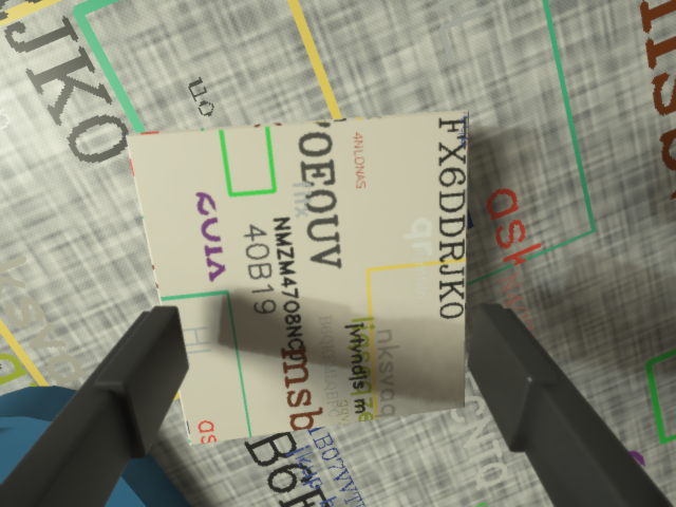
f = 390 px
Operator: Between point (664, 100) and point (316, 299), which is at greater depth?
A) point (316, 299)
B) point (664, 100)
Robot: B)
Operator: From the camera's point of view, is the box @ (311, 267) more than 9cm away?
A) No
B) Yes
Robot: B)
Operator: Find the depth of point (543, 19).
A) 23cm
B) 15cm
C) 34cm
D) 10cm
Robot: B)
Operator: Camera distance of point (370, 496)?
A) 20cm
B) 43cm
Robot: A)
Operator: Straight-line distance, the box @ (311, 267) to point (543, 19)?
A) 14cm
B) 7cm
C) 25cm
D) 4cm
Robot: A)
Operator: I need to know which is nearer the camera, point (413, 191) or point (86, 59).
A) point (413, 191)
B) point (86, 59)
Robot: A)
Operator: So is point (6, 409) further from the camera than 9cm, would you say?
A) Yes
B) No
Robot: A)
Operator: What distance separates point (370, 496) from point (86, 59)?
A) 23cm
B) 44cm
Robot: A)
